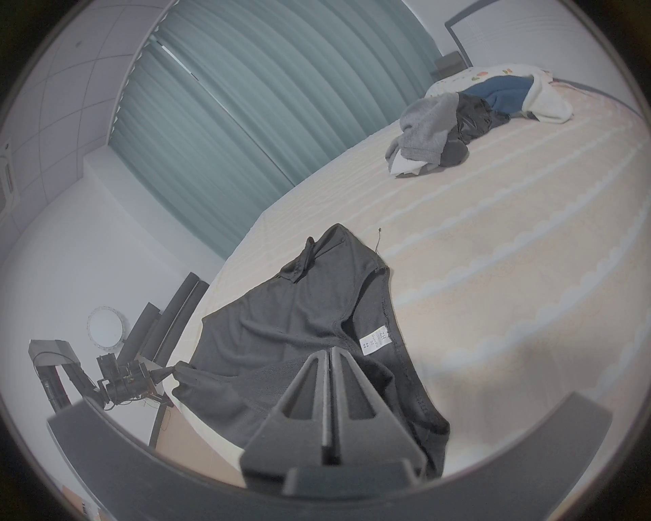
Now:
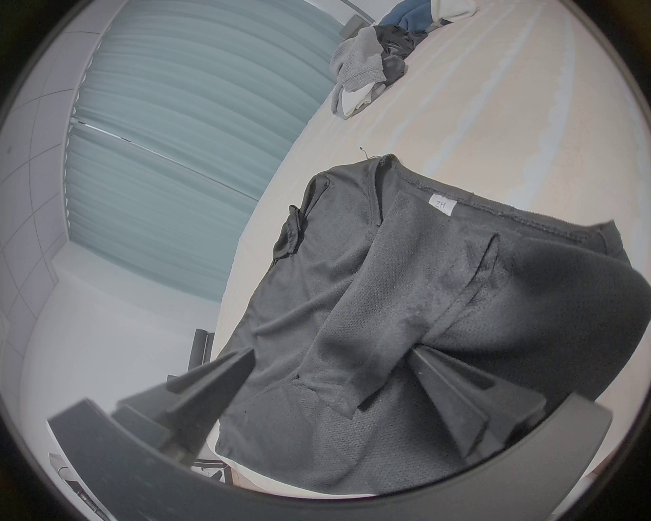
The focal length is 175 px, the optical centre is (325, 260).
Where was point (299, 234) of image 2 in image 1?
[304, 270]
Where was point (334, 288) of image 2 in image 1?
[303, 338]
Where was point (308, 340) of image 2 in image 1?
[275, 357]
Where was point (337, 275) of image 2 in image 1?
[309, 329]
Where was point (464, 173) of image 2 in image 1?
[414, 323]
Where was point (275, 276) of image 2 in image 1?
[274, 288]
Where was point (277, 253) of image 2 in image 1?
[282, 273]
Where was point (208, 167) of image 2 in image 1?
[261, 135]
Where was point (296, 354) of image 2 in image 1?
[264, 360]
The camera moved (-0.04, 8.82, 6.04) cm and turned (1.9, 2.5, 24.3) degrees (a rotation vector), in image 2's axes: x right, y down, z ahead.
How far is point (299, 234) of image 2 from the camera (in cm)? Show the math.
In image 1: (304, 270)
Lens distortion: small
With the camera's turn undone = (304, 270) rotated by (-1.9, -2.5, -24.3) degrees = (304, 285)
Disparity in y = 285 − 234 = 51 px
Pixels from centre = 285 − 260 = 25 px
Depth = (focal length × move down − pixels from centre × move ahead) ÷ disparity = (175 × 8.82 − 25 × 6.04) ÷ 51 = (1543.5 − 151) ÷ 51 = 1392.5 ÷ 51 = 27.3 cm
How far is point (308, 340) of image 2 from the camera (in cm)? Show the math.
In image 1: (275, 357)
Lens distortion: too large to triangulate
Depth by eye ≈ 16.1 cm
